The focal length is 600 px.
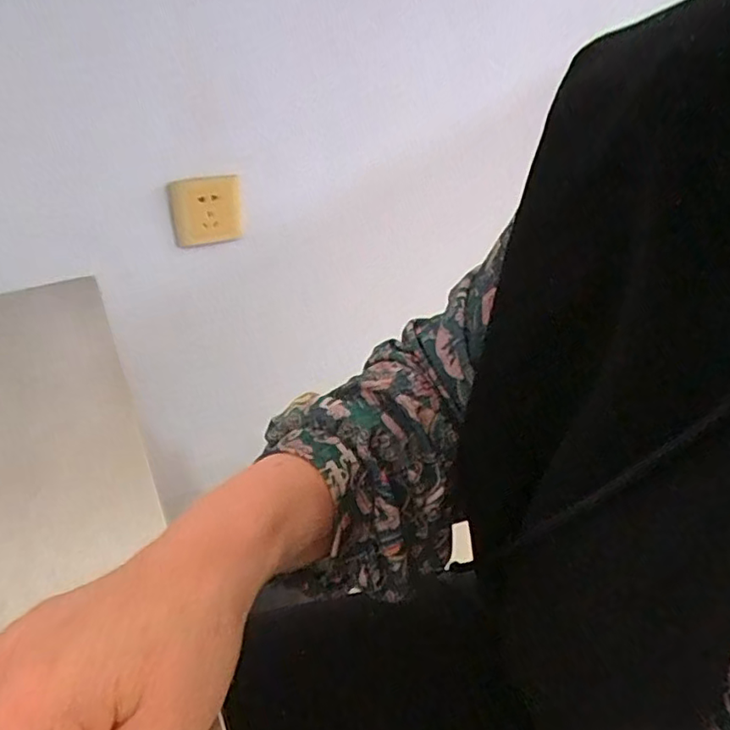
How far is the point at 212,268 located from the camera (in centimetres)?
82.5

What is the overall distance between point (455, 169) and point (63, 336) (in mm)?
756

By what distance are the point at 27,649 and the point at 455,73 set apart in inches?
34.15

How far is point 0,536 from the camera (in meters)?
0.29

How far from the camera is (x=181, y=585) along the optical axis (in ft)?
0.69

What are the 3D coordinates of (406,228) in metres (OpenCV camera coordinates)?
(0.072, -0.234, 1.021)

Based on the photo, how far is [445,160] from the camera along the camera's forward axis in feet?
3.19

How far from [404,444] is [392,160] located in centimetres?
66.9

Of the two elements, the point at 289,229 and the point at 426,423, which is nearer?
the point at 426,423

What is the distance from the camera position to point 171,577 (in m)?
0.21

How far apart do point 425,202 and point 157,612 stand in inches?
35.51

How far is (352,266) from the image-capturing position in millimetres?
995

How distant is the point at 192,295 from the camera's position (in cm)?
85.4

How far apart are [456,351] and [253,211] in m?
0.53

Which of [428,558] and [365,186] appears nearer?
[428,558]

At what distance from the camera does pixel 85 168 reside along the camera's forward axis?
59.5 centimetres

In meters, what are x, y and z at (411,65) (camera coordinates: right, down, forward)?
(0.061, -0.397, 0.792)

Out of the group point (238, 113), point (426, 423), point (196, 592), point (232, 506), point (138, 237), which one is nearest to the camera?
point (196, 592)

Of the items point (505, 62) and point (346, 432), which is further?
point (505, 62)

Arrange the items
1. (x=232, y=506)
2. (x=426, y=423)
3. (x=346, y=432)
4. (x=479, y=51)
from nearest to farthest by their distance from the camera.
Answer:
(x=232, y=506) < (x=346, y=432) < (x=426, y=423) < (x=479, y=51)

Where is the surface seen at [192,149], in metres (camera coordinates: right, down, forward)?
(-0.190, -0.238, 0.660)

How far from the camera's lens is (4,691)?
189mm

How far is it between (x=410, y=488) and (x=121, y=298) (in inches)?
24.57
